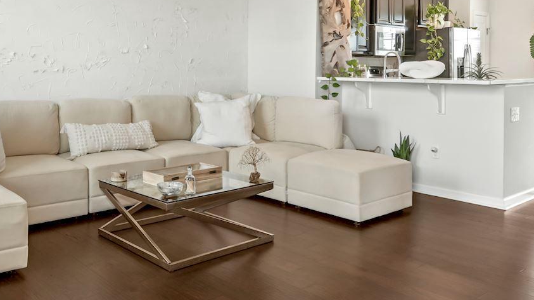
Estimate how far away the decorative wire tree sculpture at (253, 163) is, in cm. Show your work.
Endpoints: (254, 144), (254, 183)
Actual size ≈ 31.6 cm
Size in the image = 183 − 144 = 39 px
Focal length ≈ 530 px
Distance = focal length × actual size / size in the image = 530 × 31.6 / 39 = 429.4 cm
